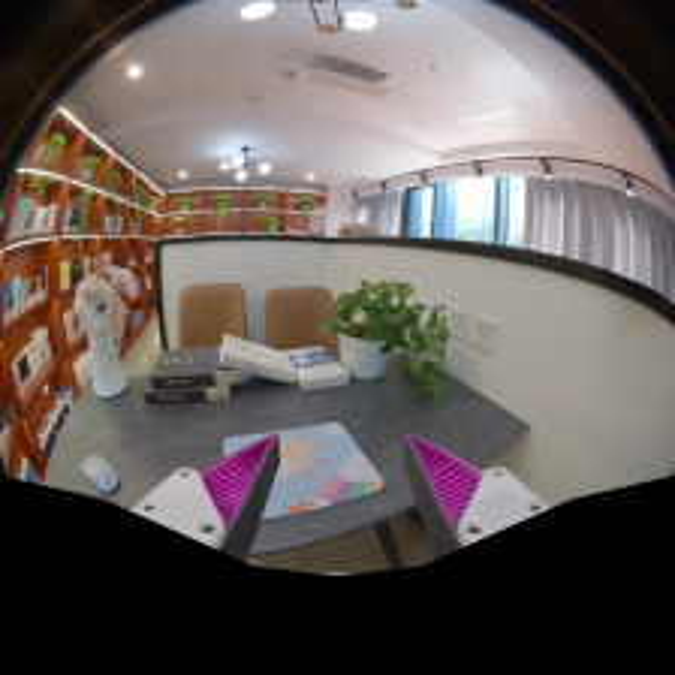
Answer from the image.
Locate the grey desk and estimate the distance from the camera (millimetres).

column 182, row 438, 441 millimetres

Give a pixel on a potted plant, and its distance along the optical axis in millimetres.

column 387, row 320, 634 millimetres

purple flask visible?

no

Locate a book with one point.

column 323, row 462

